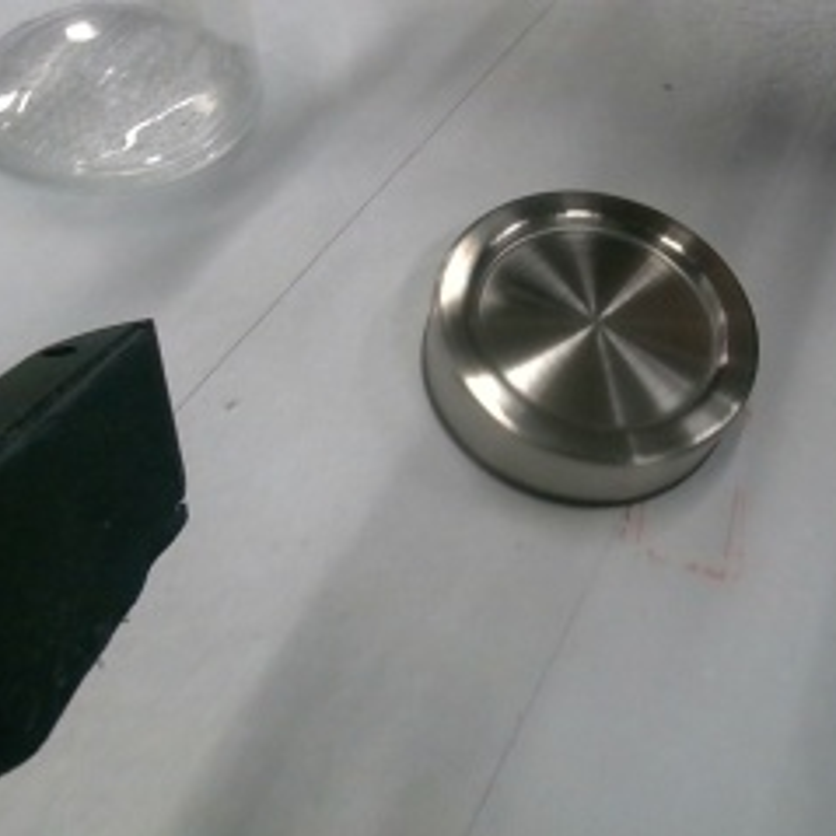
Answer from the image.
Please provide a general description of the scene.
The photo shows a pale, slightly marked surface with a round, brushed metal object resting on it. A dark, angular object enters from the left edge, and part of a clear, shiny, rounded object is visible in the upper left corner. Thin lines and faint reddish marks can be seen on the surface.

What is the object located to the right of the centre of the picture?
It is a round, silver-coloured metal object with a brushed, recessed top that resembles a lid or cap.

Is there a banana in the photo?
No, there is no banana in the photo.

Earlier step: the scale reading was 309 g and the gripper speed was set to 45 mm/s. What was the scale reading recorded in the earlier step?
309 g

How wide does the object at (592,344) measure? I need it in centimetres. No need to be exact. Answer in a sentence.
It's about 7 centimeters across.

